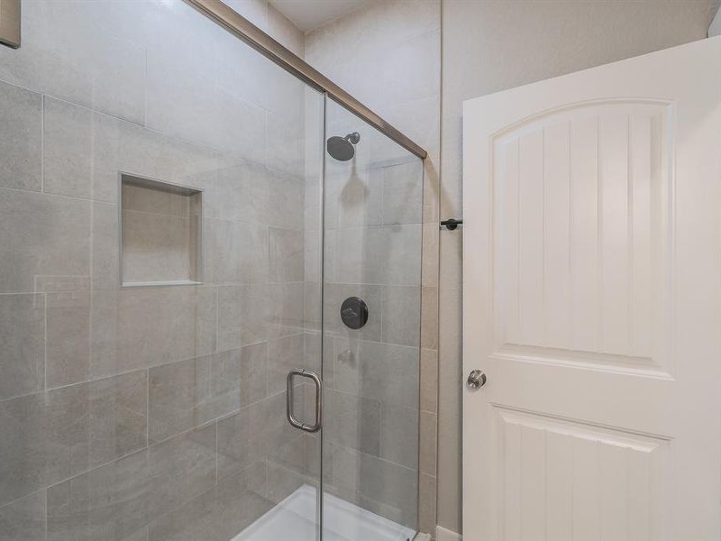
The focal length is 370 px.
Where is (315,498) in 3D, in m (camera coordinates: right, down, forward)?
(-0.14, 0.73, 1.19)

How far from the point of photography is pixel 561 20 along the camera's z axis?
133 cm

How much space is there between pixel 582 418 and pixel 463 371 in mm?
400

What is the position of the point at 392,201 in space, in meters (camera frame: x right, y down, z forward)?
(0.12, -0.27, 1.43)

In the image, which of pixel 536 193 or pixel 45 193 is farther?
pixel 536 193

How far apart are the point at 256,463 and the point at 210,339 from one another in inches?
17.1

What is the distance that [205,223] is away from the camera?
99 cm

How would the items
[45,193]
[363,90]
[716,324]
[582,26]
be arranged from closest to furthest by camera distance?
[45,193]
[716,324]
[582,26]
[363,90]

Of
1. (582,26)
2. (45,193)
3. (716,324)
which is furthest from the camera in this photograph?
(582,26)

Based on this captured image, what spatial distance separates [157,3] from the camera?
766 millimetres

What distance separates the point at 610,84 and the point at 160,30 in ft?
4.23

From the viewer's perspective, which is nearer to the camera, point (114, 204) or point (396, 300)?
point (114, 204)

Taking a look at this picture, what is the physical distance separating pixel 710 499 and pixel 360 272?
1200 millimetres

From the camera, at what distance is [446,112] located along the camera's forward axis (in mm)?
1544

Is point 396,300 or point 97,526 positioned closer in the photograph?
point 97,526

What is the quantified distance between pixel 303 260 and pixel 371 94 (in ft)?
3.43

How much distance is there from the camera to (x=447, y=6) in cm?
155

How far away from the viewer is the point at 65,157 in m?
0.83

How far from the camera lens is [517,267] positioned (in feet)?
4.29

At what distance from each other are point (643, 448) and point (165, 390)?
1417 mm

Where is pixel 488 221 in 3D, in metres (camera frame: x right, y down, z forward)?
(0.47, -0.18, 1.36)

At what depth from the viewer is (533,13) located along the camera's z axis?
137 centimetres

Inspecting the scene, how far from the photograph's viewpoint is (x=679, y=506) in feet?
3.54
